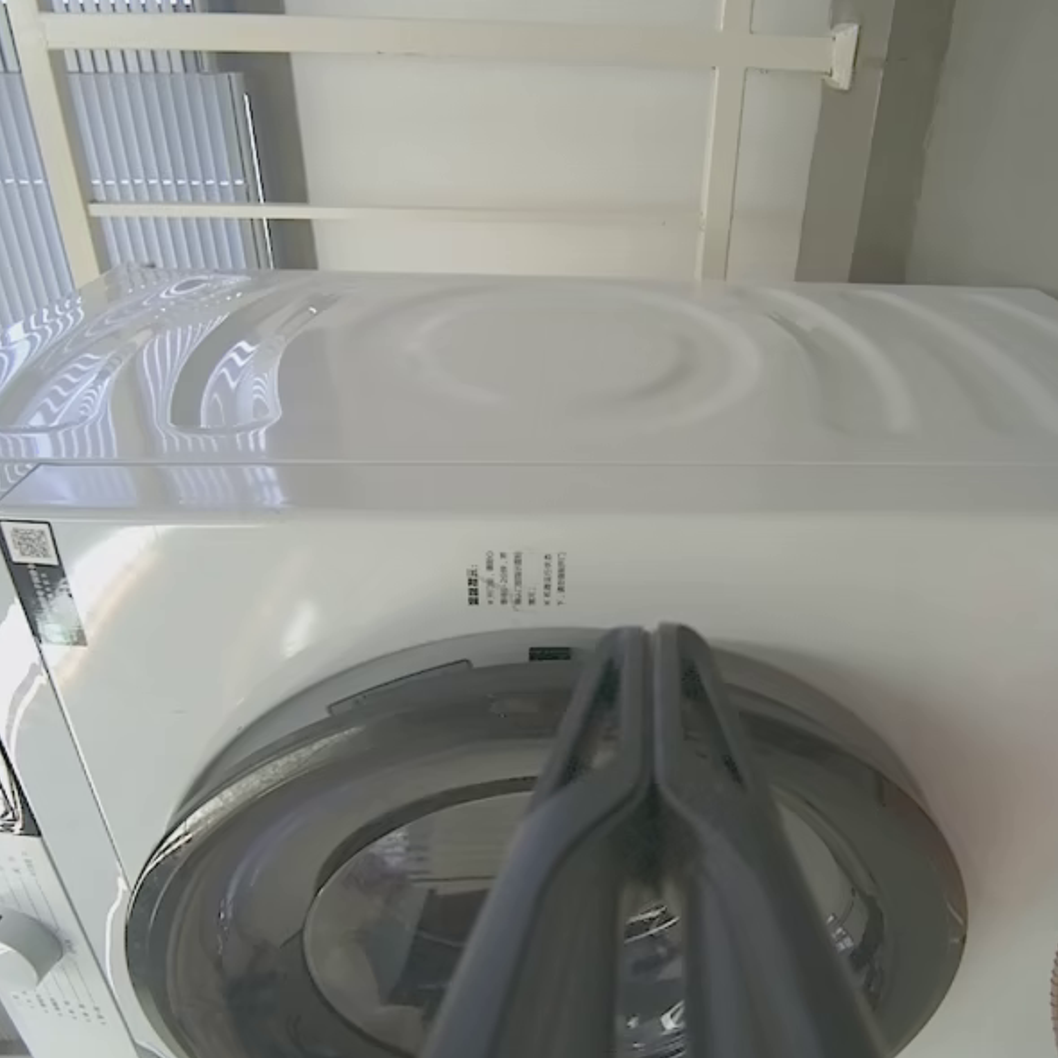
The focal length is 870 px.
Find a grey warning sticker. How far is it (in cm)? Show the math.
Location: (29, 544)
Opposite edges: (21, 523), (61, 644)
Apparent span = sqrt((61 - 21)**2 + (644 - 523)**2) = 127 px
Real span ~ 5.6 cm
Distance = focal length * real span / apparent span = 870 * 5.6 / 127 = 38.4 cm
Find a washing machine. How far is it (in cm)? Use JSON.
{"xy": [214, 562], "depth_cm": 36.5}
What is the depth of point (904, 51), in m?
0.939
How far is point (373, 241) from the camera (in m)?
1.131
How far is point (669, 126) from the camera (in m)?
1.074
